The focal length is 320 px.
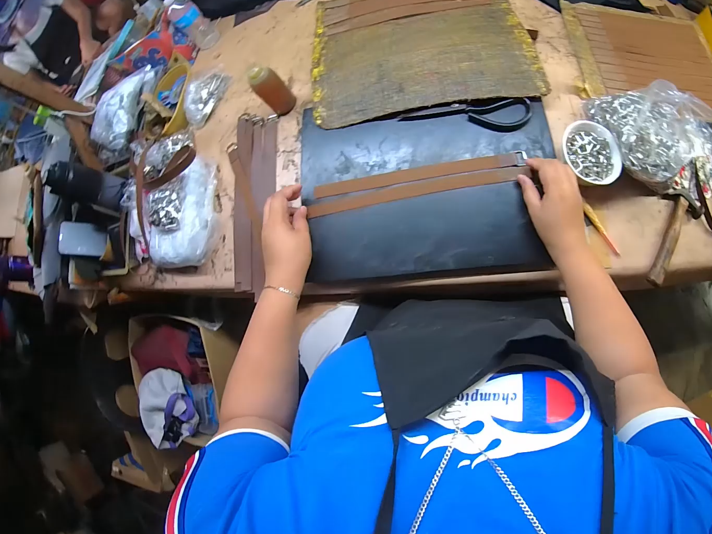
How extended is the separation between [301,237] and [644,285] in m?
0.552

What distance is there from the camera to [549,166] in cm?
34.8

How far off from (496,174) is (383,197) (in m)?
0.171

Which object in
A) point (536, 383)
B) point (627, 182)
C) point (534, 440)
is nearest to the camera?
point (534, 440)

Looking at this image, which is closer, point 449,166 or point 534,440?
point 534,440

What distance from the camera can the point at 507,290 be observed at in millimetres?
444

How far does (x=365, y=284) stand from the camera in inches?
19.27

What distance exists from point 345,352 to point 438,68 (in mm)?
440

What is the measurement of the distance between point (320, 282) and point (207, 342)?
376mm

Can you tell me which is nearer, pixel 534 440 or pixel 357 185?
pixel 534 440

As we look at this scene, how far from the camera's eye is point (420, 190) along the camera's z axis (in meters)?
0.448

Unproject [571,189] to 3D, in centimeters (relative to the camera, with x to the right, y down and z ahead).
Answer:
(27.7, -10.2, 34.0)

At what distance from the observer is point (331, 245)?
1.588ft

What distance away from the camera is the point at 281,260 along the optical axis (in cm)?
41.2

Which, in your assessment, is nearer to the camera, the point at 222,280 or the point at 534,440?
the point at 534,440

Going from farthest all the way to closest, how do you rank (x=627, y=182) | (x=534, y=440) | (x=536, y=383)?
(x=627, y=182), (x=536, y=383), (x=534, y=440)

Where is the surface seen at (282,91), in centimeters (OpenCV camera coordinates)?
(-14.1, -29.8, 48.8)

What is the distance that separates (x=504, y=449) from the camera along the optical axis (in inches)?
7.25

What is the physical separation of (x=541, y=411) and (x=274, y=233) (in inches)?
14.49

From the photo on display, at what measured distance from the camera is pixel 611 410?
0.580ft

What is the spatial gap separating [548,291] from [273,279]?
407 millimetres

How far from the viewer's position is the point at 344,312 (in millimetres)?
522

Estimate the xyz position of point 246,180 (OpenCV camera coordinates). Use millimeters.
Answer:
(-202, -153, 543)
